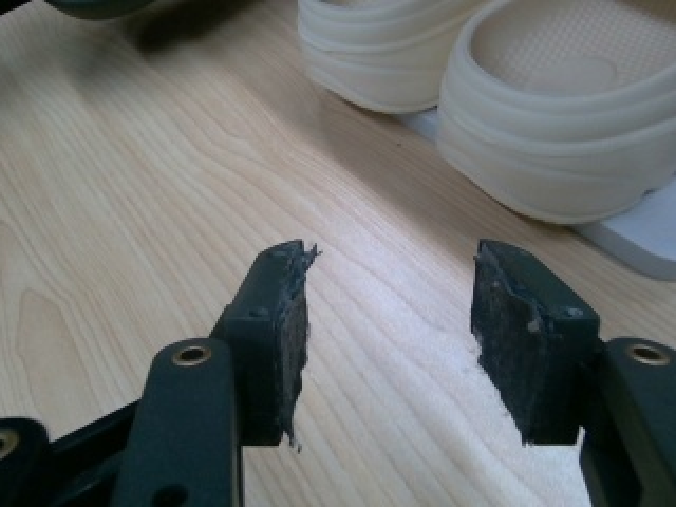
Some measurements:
Checking: how far is the point at (273, 358) from my camera right now? (Unit: cm) Spell it out.
=> Seven centimetres
Tell me if the light wooden table located at (66, 212) is nearer to the camera than 10 centimetres. (yes/no)
=> No
Work out how far the point at (284, 155) is from the camera's viewpoint. (Unit: cm) Spell it out.
=> Twenty-four centimetres
is the point at (463, 161) further away than 9.4 centimetres from cam
(yes/no)
=> Yes
Quick one: depth of the point at (62, 334)? (Unit: cm) Spell it out.
=> Twenty centimetres
